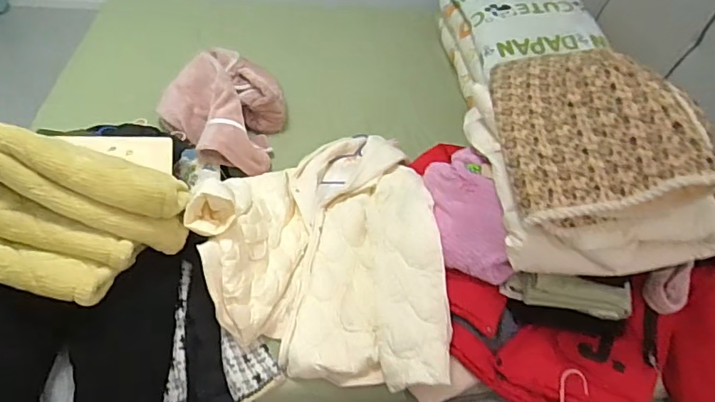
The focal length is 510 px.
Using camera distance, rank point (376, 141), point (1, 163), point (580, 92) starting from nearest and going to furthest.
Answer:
1. point (1, 163)
2. point (580, 92)
3. point (376, 141)

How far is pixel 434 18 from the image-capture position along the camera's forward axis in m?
2.022

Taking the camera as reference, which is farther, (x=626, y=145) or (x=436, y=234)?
(x=436, y=234)

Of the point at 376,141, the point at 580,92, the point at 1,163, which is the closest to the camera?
the point at 1,163

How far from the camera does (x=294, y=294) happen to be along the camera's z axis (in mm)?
1097

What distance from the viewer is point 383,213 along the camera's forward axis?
3.817 feet

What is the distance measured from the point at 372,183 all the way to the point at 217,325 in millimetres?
500

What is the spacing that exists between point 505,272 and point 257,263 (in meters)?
0.499

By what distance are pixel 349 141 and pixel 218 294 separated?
0.583 m

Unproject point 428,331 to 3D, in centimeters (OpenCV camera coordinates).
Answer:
(13.1, 24.5, 95.4)

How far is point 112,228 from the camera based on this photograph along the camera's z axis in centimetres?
88.5

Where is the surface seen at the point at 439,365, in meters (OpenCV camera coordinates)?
(0.148, 0.297, 0.922)

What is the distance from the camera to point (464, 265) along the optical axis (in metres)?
1.045

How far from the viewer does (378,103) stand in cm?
178.4

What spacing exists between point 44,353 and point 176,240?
0.932 feet

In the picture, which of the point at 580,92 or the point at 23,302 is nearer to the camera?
the point at 23,302

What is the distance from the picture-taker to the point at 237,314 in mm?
970

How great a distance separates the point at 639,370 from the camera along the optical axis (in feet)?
3.322

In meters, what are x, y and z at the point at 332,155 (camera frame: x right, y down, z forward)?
(-0.068, -0.121, 1.357)

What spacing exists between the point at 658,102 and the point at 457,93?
0.938 metres

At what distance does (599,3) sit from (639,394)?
144.2cm

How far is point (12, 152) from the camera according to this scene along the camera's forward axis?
0.820 metres
